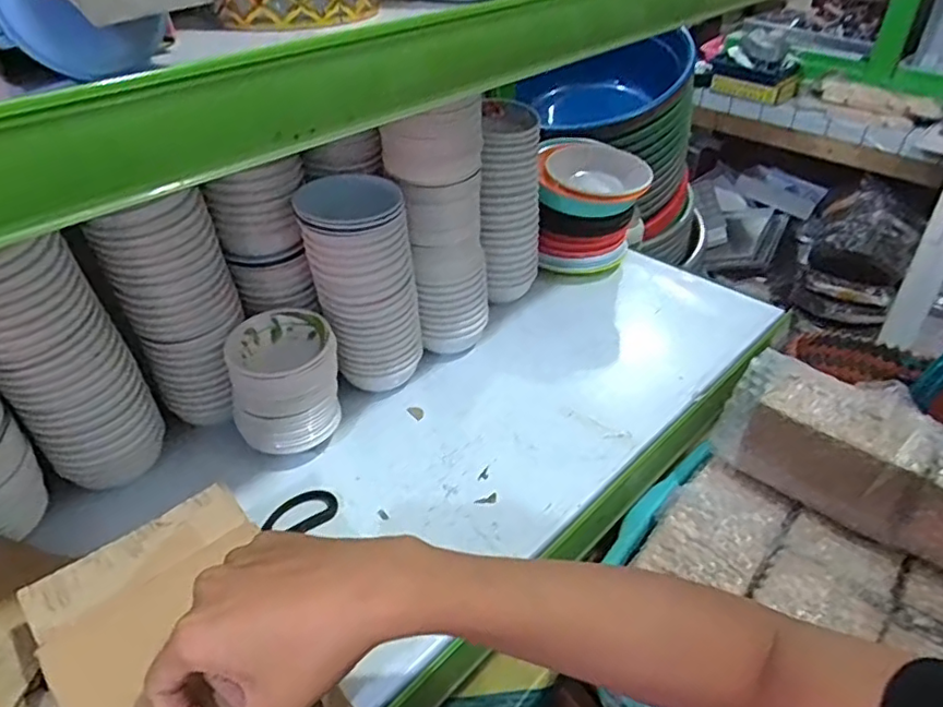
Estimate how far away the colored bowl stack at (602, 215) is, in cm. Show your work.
Opposite edges: (588, 139), (588, 276)
Physical span ≈ 17.3 cm
Span in the image = 276 - 139 = 137 px
Focal length ≈ 650 px
Distance from the camera = focal length * physical span / span in the image = 650 * 17.3 / 137 = 82.1 cm
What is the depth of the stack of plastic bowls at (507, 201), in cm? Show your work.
Opposite edges: (510, 99), (507, 304)
Physical span ≈ 22.9 cm
Span in the image = sqrt((510 - 507)^2 + (304 - 99)^2) = 205 px
Distance from the camera = focal length * physical span / span in the image = 650 * 22.9 / 205 = 72.6 cm
